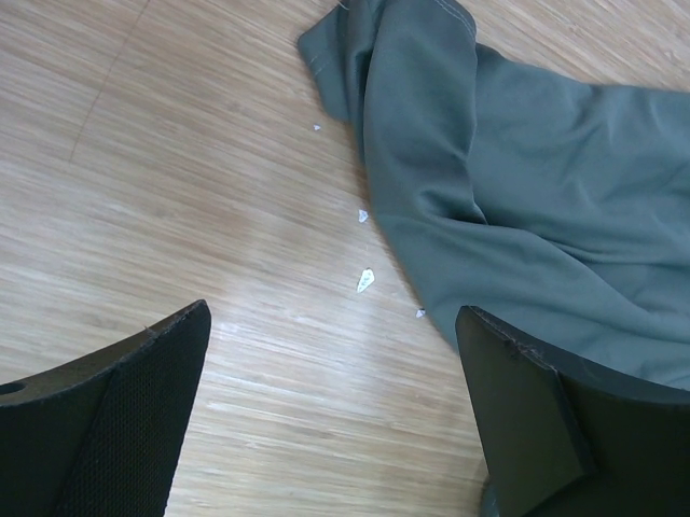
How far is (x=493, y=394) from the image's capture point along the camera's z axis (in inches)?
4.57

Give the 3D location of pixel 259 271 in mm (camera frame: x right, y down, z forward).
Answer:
(-51, 7, 251)

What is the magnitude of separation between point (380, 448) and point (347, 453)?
2.4 centimetres

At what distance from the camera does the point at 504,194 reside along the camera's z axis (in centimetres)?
26.9

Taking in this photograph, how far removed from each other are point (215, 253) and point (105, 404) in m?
0.17

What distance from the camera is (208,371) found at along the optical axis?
0.831ft

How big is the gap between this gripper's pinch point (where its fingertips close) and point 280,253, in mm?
111

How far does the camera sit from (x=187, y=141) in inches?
8.92

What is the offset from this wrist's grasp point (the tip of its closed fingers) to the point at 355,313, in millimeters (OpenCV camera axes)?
(9, 16, 124)

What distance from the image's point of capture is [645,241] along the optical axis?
32.8 centimetres

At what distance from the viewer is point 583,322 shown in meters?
0.33

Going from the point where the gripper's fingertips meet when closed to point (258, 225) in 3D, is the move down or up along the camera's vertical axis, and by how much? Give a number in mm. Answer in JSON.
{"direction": "up", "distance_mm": 39}

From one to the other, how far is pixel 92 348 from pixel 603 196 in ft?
1.13

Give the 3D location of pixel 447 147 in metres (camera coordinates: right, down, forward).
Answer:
(0.057, -0.064, 0.236)

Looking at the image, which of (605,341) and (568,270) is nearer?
(568,270)

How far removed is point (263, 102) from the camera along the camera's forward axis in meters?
0.23

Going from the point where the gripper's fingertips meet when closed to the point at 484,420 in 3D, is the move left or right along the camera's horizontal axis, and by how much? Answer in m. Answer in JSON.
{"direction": "right", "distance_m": 0.044}

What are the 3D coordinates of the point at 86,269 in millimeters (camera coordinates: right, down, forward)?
(-138, 5, 224)

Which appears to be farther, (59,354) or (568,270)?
(568,270)

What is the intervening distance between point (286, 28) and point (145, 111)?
0.289ft

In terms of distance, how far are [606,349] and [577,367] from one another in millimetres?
303

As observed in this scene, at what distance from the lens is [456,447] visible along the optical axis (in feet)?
1.04

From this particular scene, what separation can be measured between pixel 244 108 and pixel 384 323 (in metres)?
0.16

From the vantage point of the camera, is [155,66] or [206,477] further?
[206,477]

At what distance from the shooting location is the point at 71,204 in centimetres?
21.6

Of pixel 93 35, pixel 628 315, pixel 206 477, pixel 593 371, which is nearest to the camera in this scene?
pixel 593 371

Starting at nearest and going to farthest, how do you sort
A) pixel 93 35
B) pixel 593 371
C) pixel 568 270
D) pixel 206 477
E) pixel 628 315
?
pixel 593 371
pixel 93 35
pixel 206 477
pixel 568 270
pixel 628 315
